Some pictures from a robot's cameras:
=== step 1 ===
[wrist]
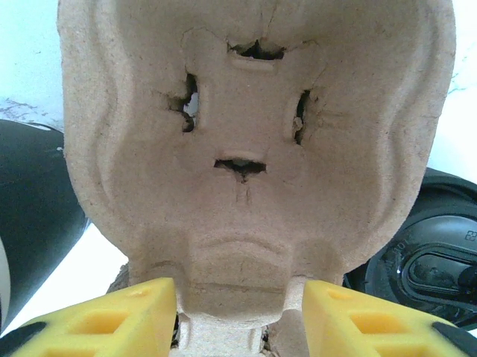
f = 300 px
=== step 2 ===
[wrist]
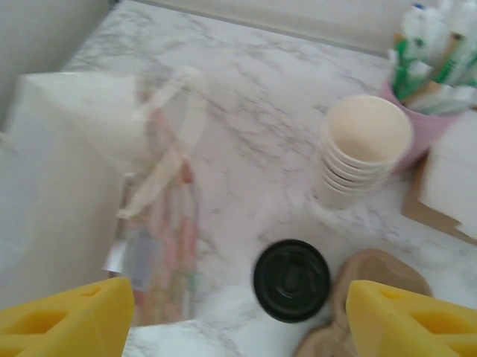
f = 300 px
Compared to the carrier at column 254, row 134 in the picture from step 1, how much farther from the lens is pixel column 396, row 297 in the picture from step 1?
0.020 meters.

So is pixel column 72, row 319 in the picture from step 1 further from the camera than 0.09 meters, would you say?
No.

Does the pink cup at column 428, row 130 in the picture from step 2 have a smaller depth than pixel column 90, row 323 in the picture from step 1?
No.

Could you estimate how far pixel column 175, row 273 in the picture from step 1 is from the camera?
0.096 meters.

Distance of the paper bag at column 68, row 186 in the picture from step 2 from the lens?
0.335 meters.

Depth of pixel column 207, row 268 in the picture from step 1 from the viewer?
0.094 meters.

